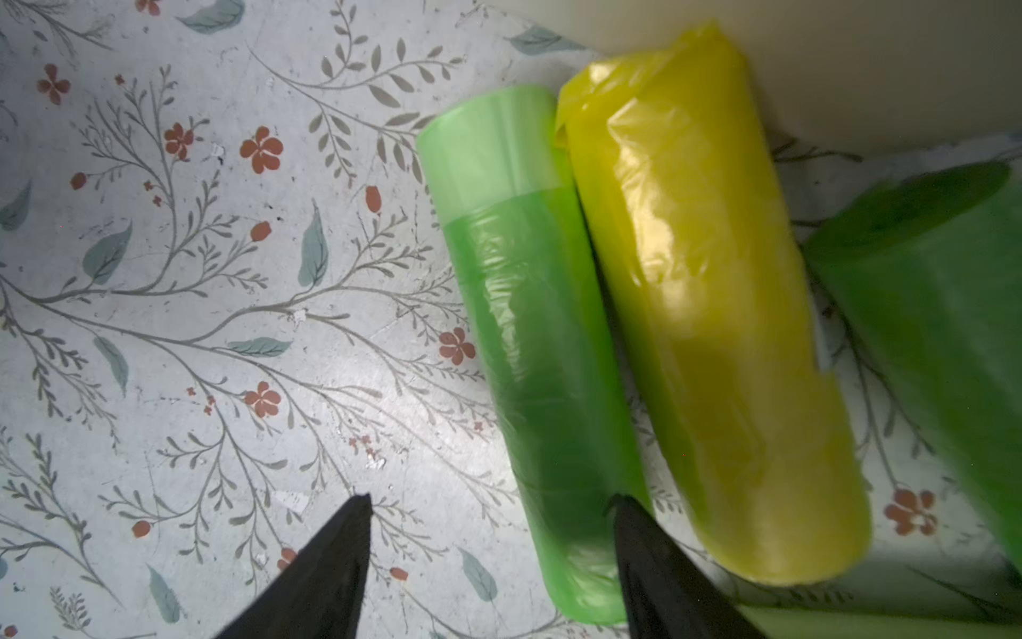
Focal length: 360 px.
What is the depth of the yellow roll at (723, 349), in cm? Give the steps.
Real span: about 13.3 cm
Edges: (637, 54), (792, 583)
Span in pixels = sqrt((792 - 637)^2 + (583 - 54)^2) = 551 px
Distance = focal length * real span / span in pixels = 360 * 13.3 / 551 = 8.7 cm
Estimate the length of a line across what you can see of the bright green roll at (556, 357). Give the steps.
Real span: about 3.8 cm
Edges: (486, 375), (612, 343)
Span in pixels = sqrt((612 - 486)^2 + (375 - 343)^2) = 130 px
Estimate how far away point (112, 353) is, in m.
0.160
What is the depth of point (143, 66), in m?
0.143
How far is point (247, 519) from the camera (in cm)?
16.4
